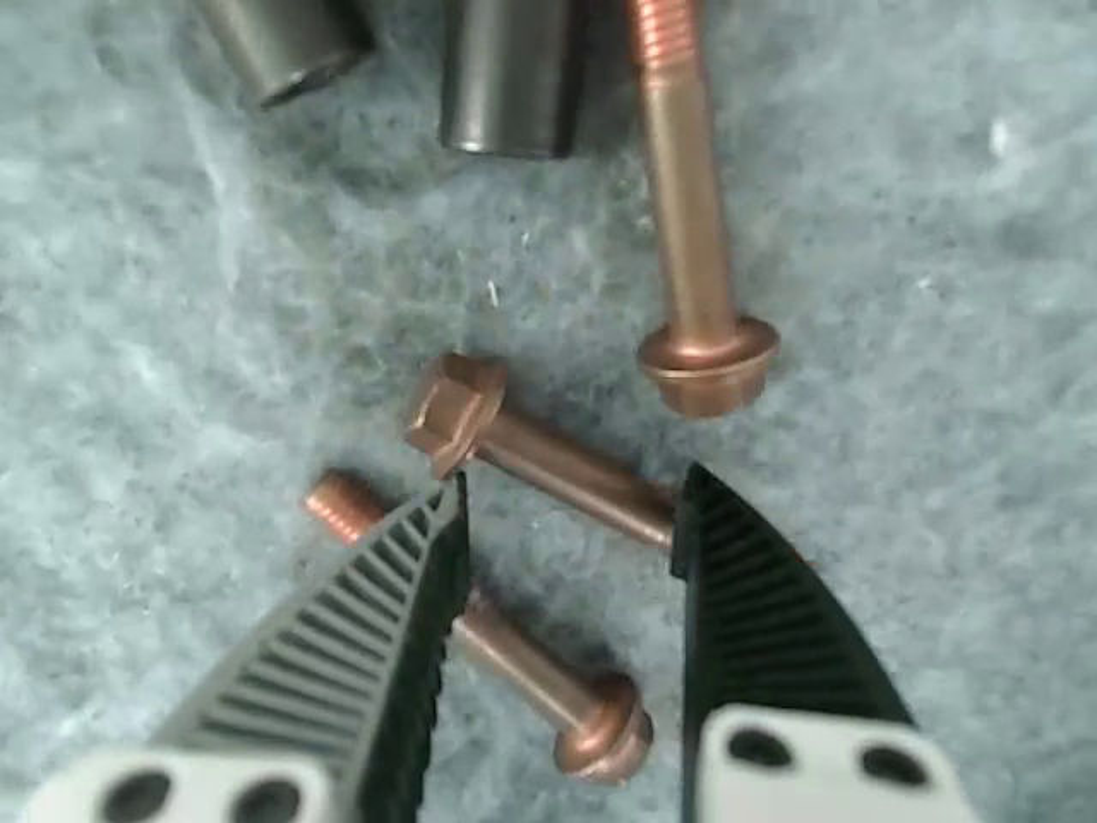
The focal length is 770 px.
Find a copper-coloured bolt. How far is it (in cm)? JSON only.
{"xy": [710, 355], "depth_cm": 11.4}
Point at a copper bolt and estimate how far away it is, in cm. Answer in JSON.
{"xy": [600, 719], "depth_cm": 13.9}
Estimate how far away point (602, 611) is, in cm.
14.0
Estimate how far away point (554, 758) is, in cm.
15.4
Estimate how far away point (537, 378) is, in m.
0.123
